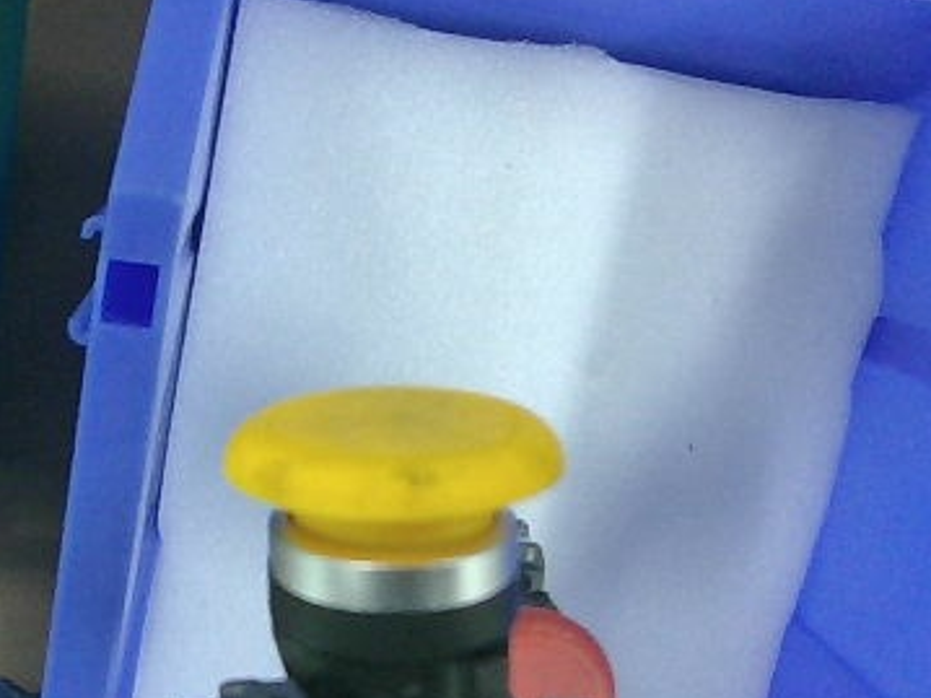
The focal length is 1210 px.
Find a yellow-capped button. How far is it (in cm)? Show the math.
Pixel: (382, 470)
Opposite edges: (226, 473), (561, 473)
Span in pixels = 561 - 226 = 335 px
Actual span ≈ 4.4 cm
Distance = focal length · actual span / span in pixels = 1210 · 4.4 / 335 = 15.9 cm
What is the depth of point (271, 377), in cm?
30.2
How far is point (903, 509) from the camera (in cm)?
28.6
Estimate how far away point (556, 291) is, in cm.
30.2
